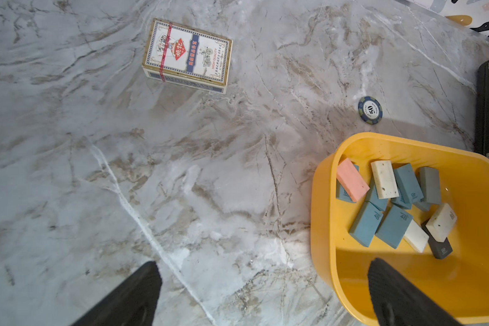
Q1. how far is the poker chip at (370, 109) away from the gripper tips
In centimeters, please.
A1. 27.9 cm

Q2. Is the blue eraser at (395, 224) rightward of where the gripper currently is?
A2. Yes

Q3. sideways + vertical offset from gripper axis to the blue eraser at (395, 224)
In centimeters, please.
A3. Right: 16.0 cm, then down: 10.1 cm

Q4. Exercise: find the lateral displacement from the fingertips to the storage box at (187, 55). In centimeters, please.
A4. Left: 8.5 cm

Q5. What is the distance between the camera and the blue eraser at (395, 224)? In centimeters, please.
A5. 25.6 cm

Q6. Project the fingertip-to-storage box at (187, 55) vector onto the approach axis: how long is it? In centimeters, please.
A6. 19.0 cm

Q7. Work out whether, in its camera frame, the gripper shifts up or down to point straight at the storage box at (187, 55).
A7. Up

